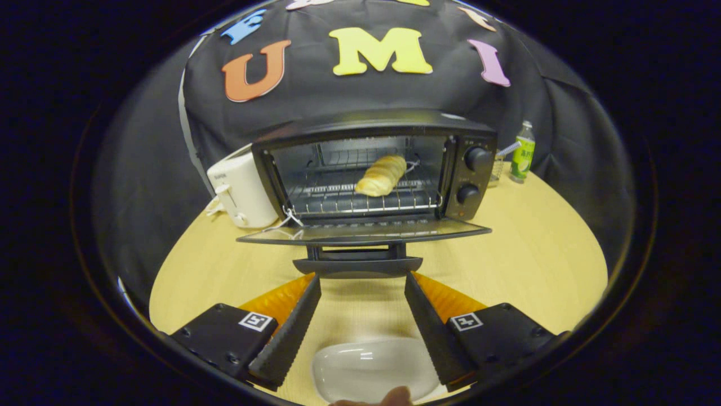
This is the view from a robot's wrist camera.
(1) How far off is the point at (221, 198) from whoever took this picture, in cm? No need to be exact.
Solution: 26 cm
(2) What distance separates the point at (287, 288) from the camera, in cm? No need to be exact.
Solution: 11 cm
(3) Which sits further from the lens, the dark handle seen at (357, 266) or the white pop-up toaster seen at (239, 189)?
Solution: the white pop-up toaster
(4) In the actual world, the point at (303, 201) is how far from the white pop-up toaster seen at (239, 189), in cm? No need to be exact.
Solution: 12 cm
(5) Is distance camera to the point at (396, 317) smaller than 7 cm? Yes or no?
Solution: no
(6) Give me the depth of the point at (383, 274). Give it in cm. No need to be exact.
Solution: 14 cm
